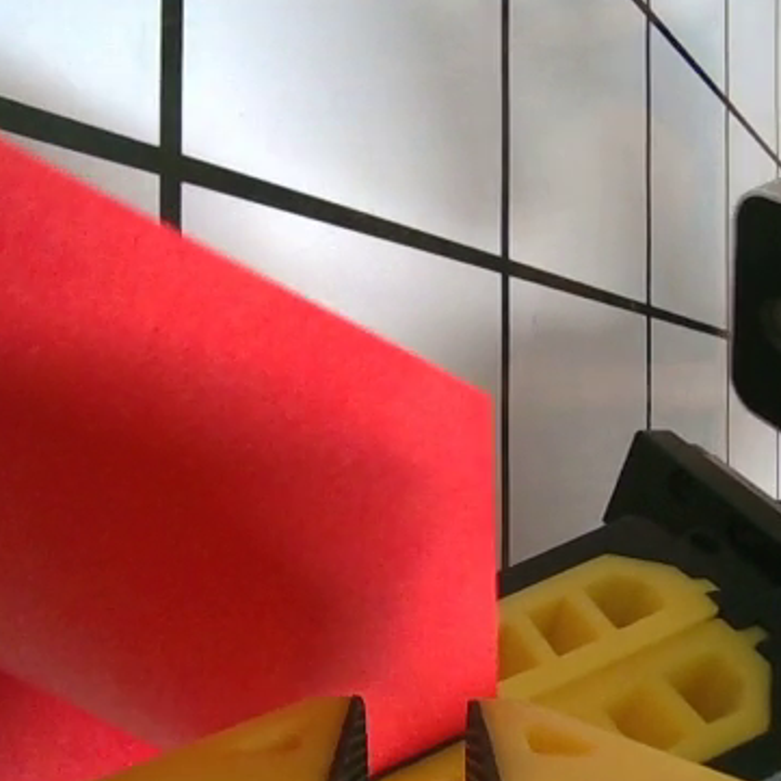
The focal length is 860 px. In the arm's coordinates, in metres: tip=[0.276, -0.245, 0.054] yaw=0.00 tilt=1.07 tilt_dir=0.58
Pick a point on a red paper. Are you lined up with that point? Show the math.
Red paper: at (11, 414)
Spot straight below the gripper: (145, 677)
Gap right in the image ≈ -0.029 m
Gap up in the image ≈ 0.035 m
Image right, in the arm's axes = (cos(yaw), sin(yaw)) = (cos(0.00), sin(0.00)) = (1.000, 0.000)
Image up, in the arm's axes = (-sin(yaw), cos(yaw)) = (0.000, 1.000)
Move = gap right × image right + gap up × image up = -0.029 × (1.000, 0.000) + 0.035 × (0.000, 1.000) = (-0.029, 0.035) m
Target = tip + move = (0.276, -0.245) + (-0.029, 0.035) = (0.247, -0.210) m
Distance to move = √((-0.029)² + 0.035²) = 0.045 m
Lined up (within 0.02 m)? 0.045 ≥ 0.02, so no
